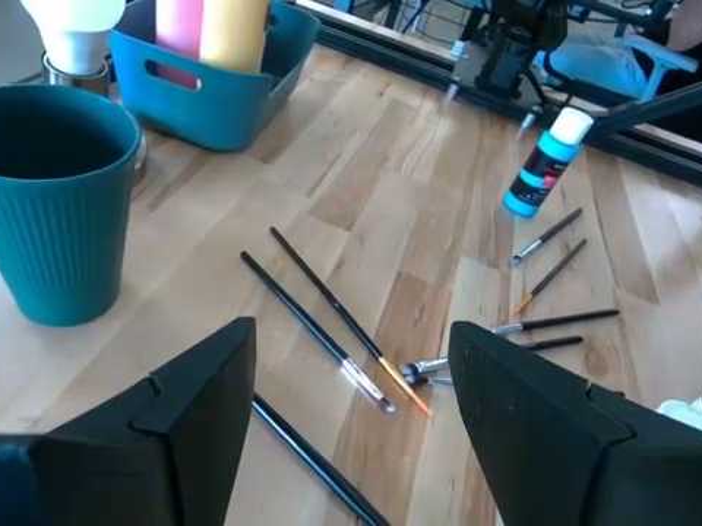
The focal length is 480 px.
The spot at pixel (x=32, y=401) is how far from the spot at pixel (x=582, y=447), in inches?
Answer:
Approximately 9.4 in.
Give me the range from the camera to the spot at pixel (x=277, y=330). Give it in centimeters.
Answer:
Approximately 28.6 cm.
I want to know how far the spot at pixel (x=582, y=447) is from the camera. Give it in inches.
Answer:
Approximately 2.6 in.
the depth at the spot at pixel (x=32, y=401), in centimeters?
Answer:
Approximately 21.2 cm.
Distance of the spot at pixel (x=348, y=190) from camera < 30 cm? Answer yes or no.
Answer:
No.
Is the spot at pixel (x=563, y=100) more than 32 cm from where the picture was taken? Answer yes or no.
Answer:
Yes.
